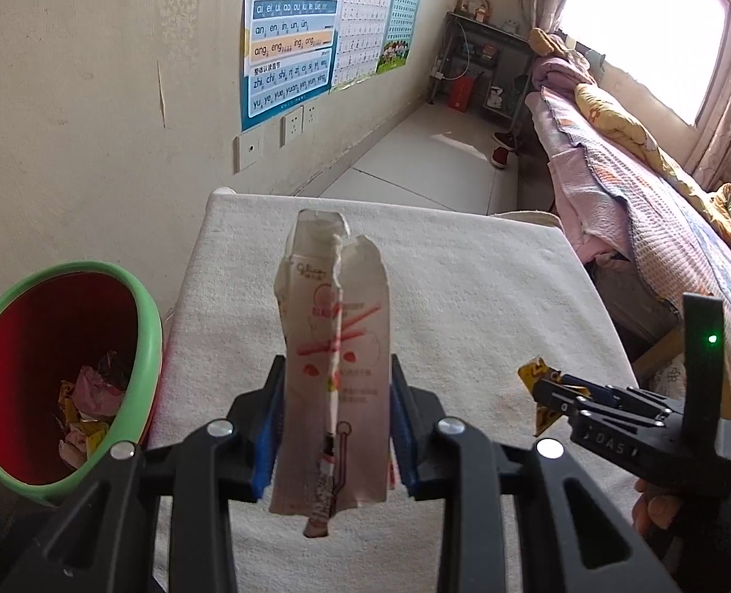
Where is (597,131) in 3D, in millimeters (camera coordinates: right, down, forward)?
(1093, -731, 1122)

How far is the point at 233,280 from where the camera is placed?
307 millimetres

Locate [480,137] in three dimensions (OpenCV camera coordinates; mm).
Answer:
(747, -989, 1857)

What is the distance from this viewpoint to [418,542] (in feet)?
0.645

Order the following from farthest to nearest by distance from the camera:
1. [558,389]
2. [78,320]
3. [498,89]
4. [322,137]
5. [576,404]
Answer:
[498,89], [322,137], [78,320], [558,389], [576,404]

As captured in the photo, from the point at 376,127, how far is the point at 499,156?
71.4cm

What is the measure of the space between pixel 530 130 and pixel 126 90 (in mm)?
2110

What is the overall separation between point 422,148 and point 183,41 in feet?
4.578

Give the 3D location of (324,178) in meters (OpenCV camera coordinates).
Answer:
(-0.142, -0.416, 1.120)

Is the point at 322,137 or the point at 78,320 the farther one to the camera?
the point at 322,137

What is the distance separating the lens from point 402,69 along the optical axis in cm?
134.7

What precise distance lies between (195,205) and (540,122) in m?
1.455

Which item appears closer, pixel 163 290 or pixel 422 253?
pixel 422 253

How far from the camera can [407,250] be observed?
38.3 cm

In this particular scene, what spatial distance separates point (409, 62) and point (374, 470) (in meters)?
1.814

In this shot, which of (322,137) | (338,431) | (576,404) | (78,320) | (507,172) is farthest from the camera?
(507,172)

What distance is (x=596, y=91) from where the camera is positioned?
1.247 meters

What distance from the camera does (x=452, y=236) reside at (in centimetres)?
41.7

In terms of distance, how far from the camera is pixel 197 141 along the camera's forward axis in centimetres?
50.1

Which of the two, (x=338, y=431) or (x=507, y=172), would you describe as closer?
(x=338, y=431)

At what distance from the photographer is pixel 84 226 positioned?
35.2 centimetres

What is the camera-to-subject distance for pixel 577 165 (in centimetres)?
73.9
